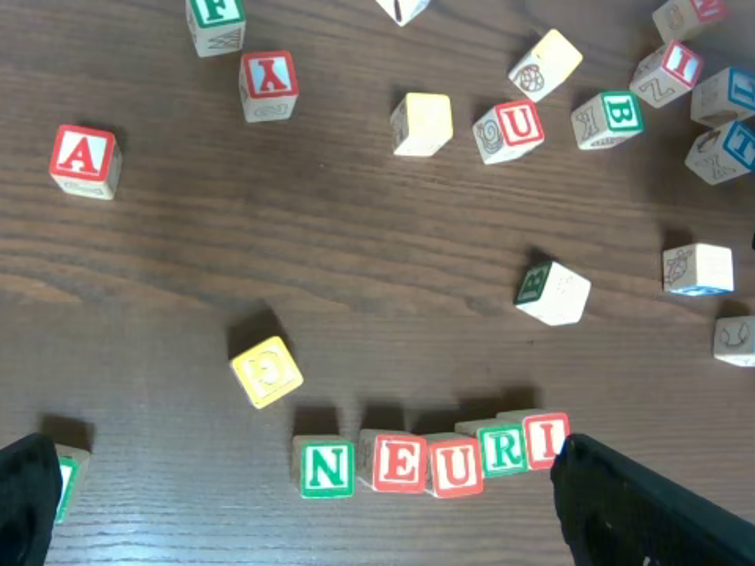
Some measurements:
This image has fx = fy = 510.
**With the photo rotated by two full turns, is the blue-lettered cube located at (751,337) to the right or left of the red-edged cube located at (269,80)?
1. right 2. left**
1. right

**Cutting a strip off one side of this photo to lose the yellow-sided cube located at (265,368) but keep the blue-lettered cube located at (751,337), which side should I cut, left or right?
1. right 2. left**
2. left

